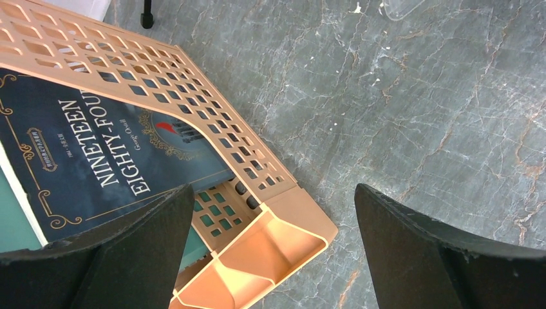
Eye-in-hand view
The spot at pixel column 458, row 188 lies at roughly twenty-six centimetres from the camera.
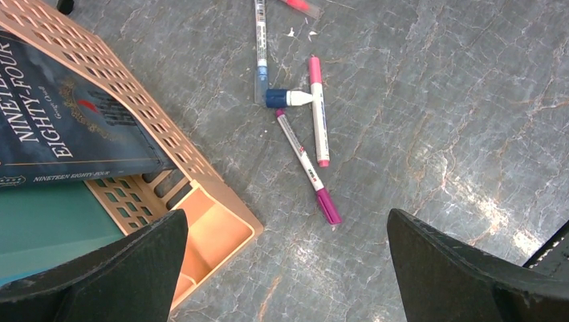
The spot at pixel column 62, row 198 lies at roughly twenty-nine centimetres from the camera.
